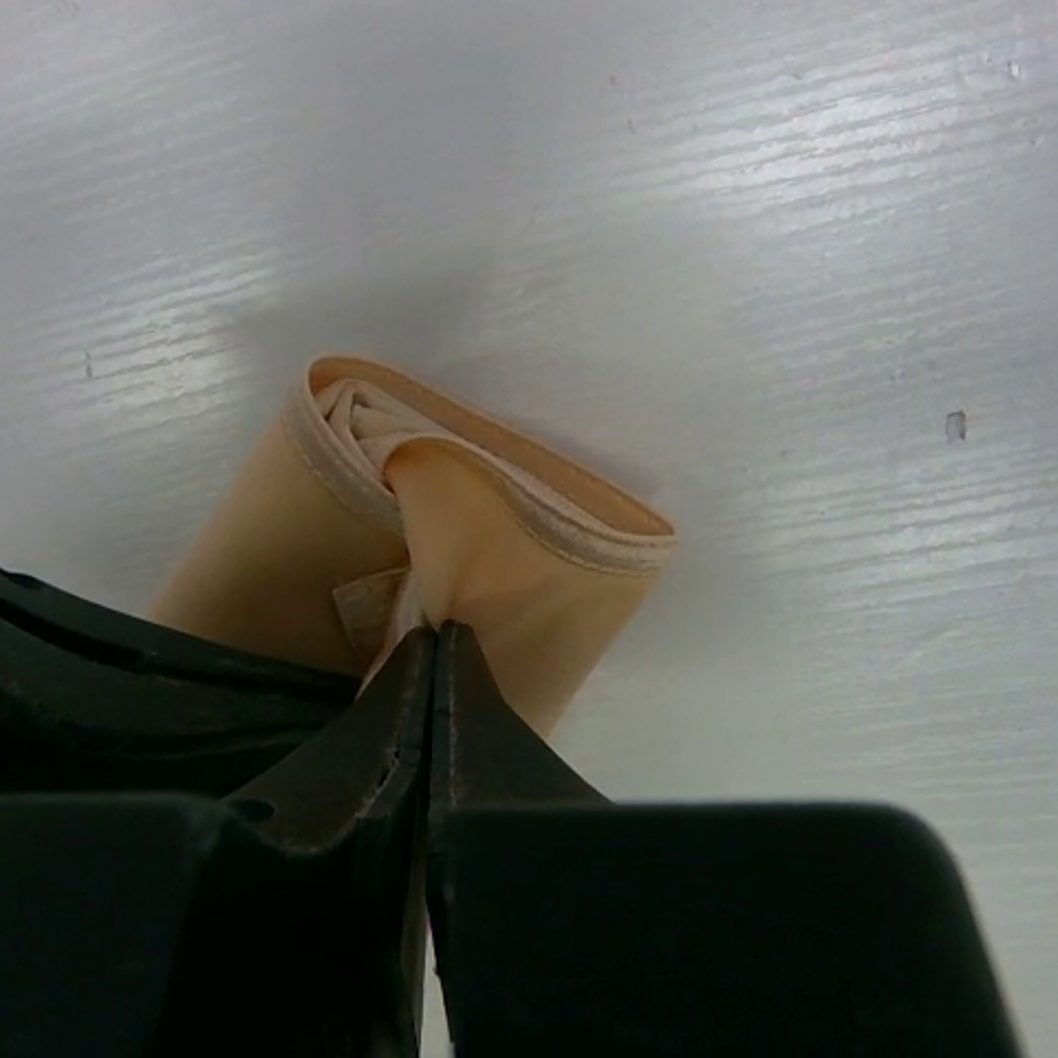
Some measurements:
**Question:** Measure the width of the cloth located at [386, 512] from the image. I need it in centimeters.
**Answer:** About 7.1 cm.

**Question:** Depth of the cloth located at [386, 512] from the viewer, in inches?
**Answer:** 5.7 in.

